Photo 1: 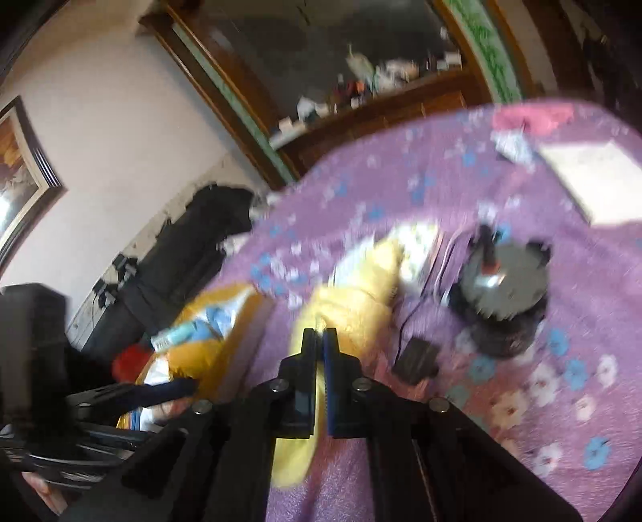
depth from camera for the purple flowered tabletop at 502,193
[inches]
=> About 8.9 inches
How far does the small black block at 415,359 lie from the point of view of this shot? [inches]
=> About 6.1 inches
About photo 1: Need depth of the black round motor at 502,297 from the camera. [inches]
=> About 4.3 inches
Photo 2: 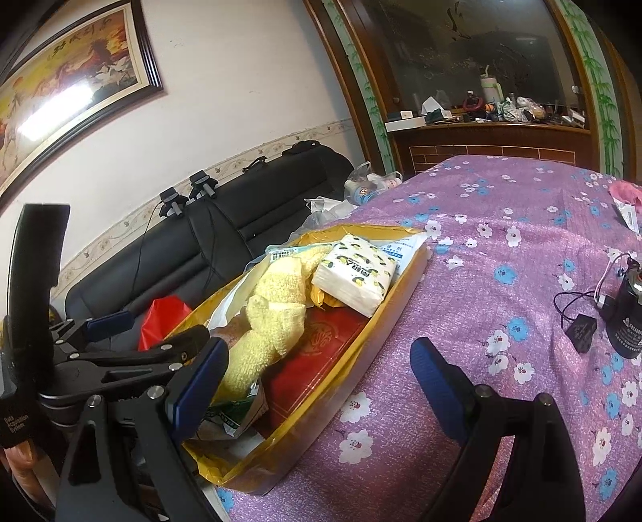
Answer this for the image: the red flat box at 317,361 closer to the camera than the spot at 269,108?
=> Yes
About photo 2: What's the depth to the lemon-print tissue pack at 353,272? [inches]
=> About 7.3 inches
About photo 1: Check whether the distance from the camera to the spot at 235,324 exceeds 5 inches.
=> Yes
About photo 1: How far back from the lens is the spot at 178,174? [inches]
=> About 54.5 inches
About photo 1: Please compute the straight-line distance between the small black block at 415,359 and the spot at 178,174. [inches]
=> About 68.9 inches
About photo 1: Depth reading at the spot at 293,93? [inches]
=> About 49.6 inches
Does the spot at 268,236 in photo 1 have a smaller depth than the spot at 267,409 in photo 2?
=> No
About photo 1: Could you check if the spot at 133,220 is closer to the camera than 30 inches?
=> No
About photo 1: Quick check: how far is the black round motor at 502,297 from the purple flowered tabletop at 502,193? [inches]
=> About 7.8 inches
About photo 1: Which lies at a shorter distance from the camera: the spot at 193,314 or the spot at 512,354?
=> The spot at 512,354
